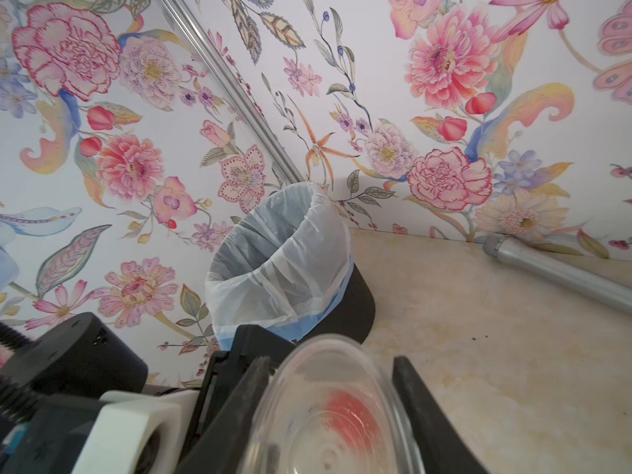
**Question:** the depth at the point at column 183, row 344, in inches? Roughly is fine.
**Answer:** 27 inches

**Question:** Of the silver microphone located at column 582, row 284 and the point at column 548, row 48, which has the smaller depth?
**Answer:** the point at column 548, row 48

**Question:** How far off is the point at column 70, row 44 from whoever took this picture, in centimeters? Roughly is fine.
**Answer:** 51 centimeters

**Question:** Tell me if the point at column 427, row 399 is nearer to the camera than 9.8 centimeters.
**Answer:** yes

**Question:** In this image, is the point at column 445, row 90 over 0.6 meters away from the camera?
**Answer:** no

